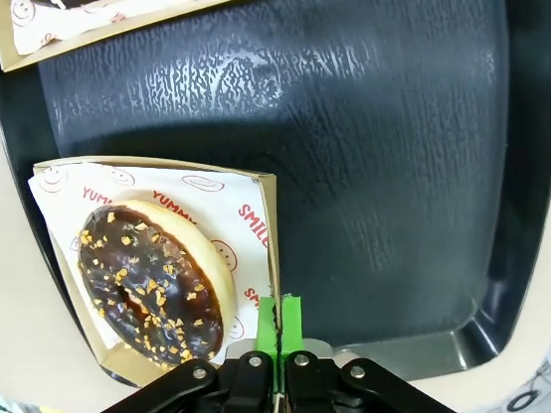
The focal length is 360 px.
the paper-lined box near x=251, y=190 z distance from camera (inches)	5.2
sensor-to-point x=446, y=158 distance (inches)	6.8
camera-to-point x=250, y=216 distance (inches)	5.4
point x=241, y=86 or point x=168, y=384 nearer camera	point x=168, y=384
